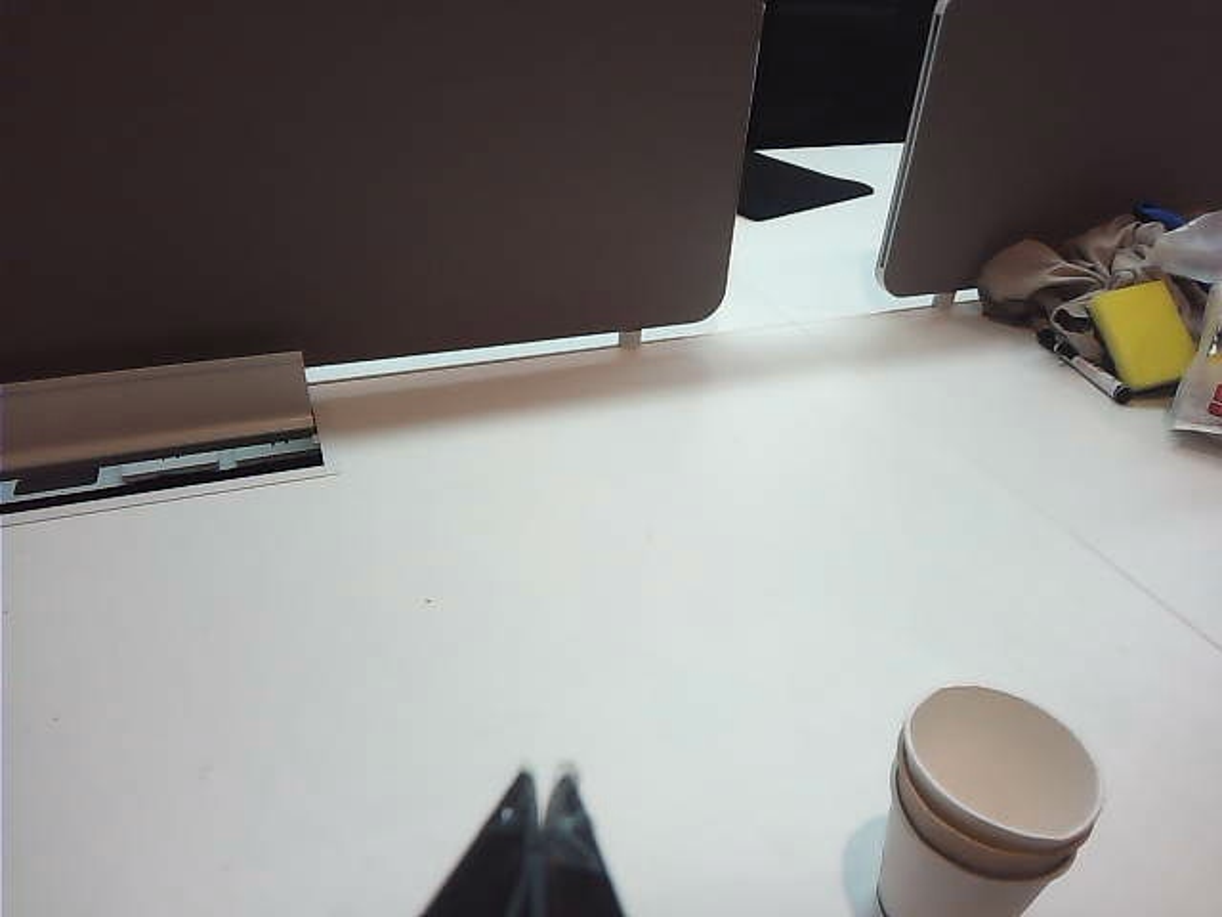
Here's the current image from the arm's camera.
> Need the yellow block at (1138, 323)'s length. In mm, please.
102 millimeters
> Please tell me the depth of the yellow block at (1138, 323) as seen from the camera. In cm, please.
85.5 centimeters
